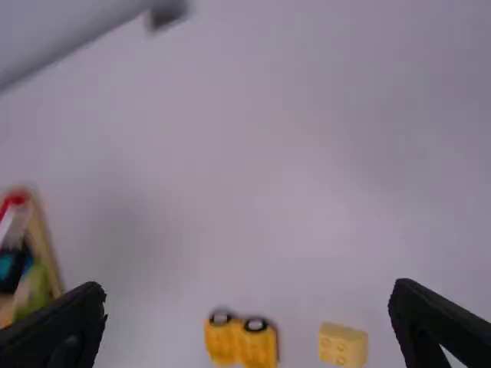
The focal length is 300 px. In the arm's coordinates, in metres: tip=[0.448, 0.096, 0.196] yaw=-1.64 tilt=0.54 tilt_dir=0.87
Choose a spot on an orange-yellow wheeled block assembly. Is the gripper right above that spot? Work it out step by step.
Orange-yellow wheeled block assembly: at (239, 342)
Spot straight below the gripper: (350, 190)
Offset right in the picture ≈ -0.118 m
Offset up in the picture ≈ -0.189 m
Picture right, in the arm's axes = (cos(yaw), sin(yaw)) = (cos(-1.64), sin(-1.64)) = (-0.069, -0.998)
Picture up, in the arm's axes = (-sin(yaw), cos(yaw)) = (0.998, -0.069)
Move = offset right × picture right + offset up × picture up = -0.118 × (-0.069, -0.998) + (-0.189) × (0.998, -0.069) = (-0.180, 0.131) m
Target = tip + move = (0.448, 0.096) + (-0.180, 0.131) = (0.268, 0.227) m
Length of the move = √((-0.180)² + 0.131²) = 0.223 m
Lined up (within 0.02 m)? 0.223 ≥ 0.02, so no
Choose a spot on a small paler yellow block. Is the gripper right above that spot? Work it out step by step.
Small paler yellow block: at (343, 346)
Spot straight below the gripper: (350, 190)
Offset right in the picture ≈ 0.001 m
Offset up in the picture ≈ -0.160 m
Picture right, in the arm's axes = (cos(yaw), sin(yaw)) = (cos(-1.64), sin(-1.64)) = (-0.069, -0.998)
Picture up, in the arm's axes = (-sin(yaw), cos(yaw)) = (0.998, -0.069)
Move = offset right × picture right + offset up × picture up = 0.001 × (-0.069, -0.998) + (-0.160) × (0.998, -0.069) = (-0.160, 0.010) m
Target = tip + move = (0.448, 0.096) + (-0.160, 0.010) = (0.288, 0.106) m
Length of the move = √((-0.160)² + 0.010²) = 0.160 m
Lined up (within 0.02 m)? 0.160 ≥ 0.02, so no
